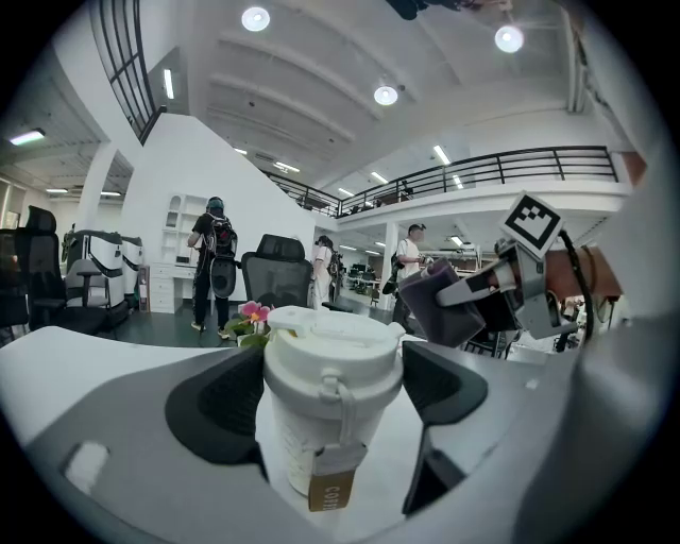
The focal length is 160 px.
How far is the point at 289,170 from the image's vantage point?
7030 millimetres

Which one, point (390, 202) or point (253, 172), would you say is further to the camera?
point (390, 202)

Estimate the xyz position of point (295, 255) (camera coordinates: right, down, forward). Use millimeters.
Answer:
(-295, -98, 1170)

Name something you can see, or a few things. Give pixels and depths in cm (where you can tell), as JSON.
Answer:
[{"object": "tag", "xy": [333, 482]}, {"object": "drink container", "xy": [333, 371], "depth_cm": 7.9}]

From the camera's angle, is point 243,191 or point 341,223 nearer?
point 243,191

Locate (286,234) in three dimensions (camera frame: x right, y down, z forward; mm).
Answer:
(-1052, -736, 3308)

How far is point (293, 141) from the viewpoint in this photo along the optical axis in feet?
18.036

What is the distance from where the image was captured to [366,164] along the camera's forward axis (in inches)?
218.44

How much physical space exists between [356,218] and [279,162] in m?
4.886

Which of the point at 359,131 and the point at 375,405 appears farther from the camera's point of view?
the point at 359,131

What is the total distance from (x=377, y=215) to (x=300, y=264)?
3926 mm

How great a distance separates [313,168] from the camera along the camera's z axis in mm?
7136

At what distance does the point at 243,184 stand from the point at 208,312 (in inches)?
94.44

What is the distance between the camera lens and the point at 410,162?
540.7 centimetres

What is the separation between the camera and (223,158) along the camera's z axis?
2307mm

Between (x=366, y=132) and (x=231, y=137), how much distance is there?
17.981 ft

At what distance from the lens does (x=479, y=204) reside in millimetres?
2315

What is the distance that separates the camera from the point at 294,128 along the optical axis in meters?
4.840
